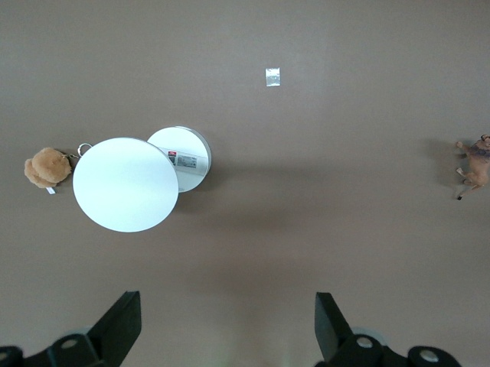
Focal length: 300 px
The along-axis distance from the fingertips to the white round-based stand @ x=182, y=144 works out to 36 centimeters.
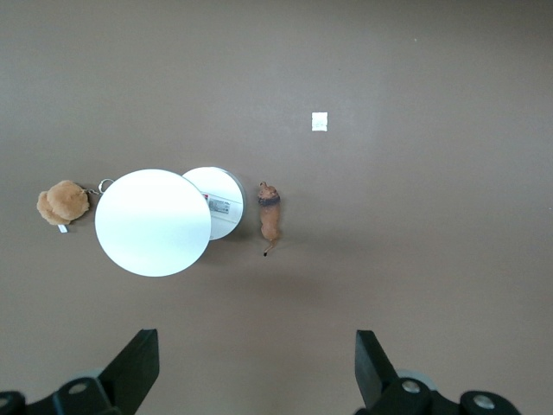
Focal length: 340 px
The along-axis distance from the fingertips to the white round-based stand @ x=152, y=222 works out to 19 centimeters.
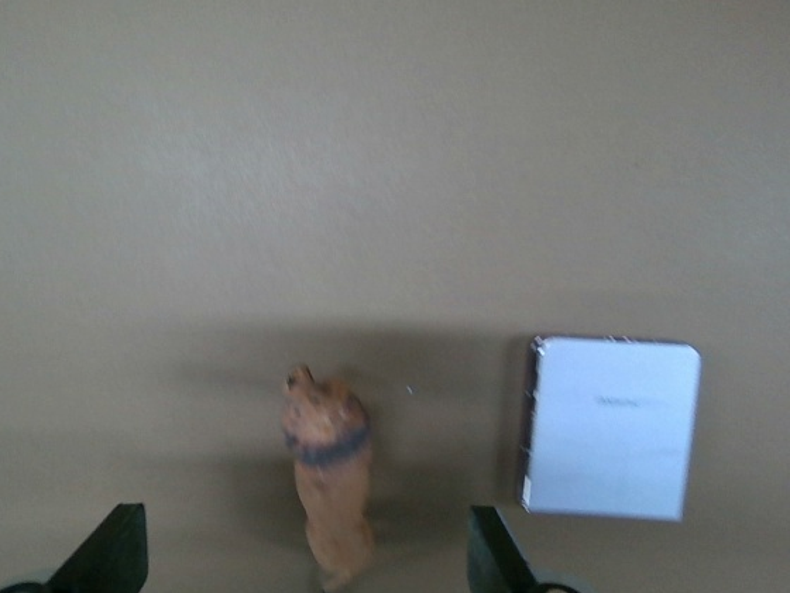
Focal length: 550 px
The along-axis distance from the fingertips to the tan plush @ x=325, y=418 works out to 4 centimeters.
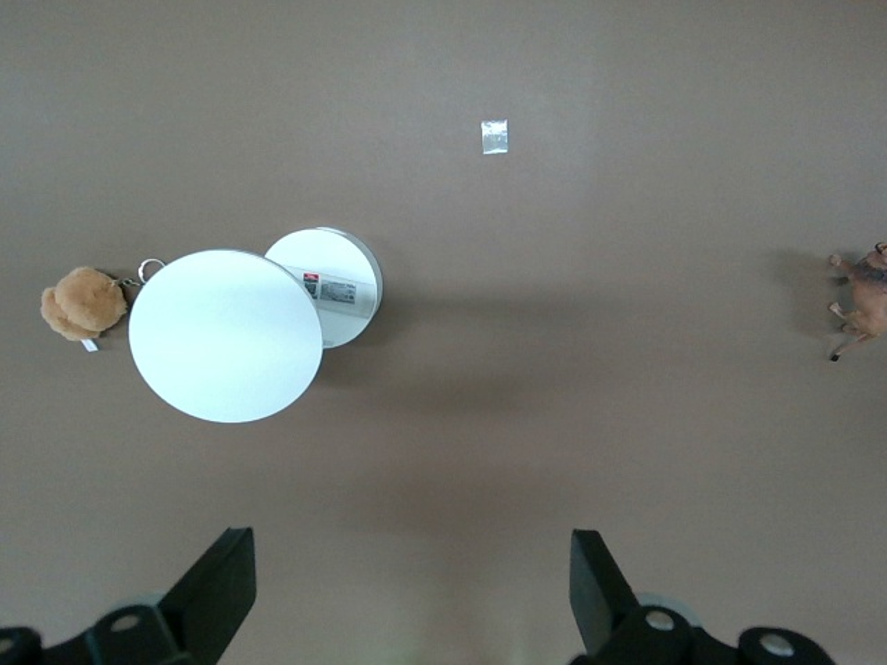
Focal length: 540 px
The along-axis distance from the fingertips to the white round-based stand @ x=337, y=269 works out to 36 centimeters.
